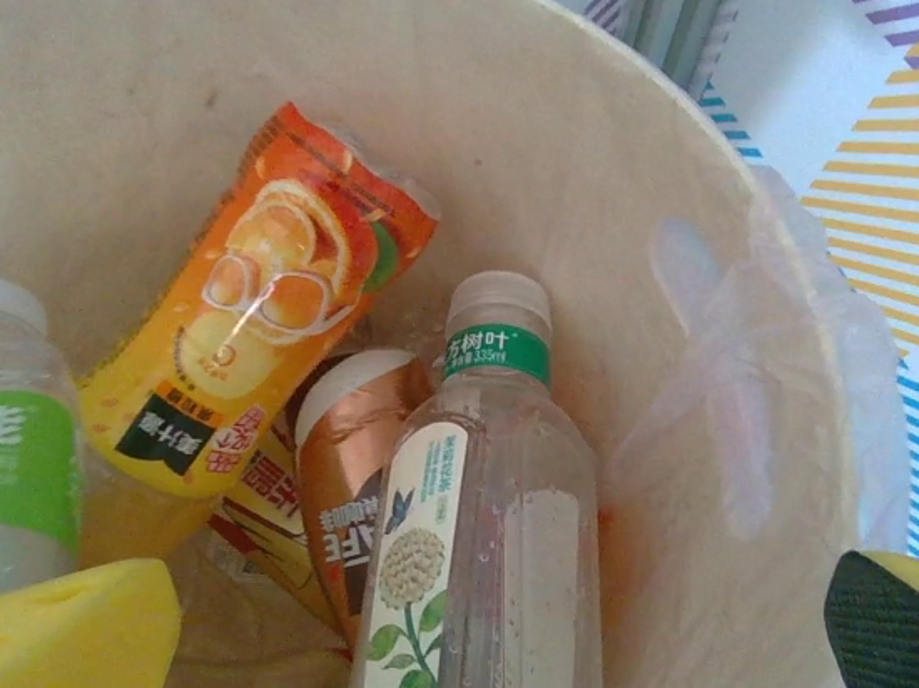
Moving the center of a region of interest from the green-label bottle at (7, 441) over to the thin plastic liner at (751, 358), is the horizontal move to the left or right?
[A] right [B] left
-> A
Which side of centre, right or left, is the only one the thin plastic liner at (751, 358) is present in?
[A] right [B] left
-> A
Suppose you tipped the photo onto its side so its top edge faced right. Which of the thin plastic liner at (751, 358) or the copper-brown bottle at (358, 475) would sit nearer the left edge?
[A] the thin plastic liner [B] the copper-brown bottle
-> B
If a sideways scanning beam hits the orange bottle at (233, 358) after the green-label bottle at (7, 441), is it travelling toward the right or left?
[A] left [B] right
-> B
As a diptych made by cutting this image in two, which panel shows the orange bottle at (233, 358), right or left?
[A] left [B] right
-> A
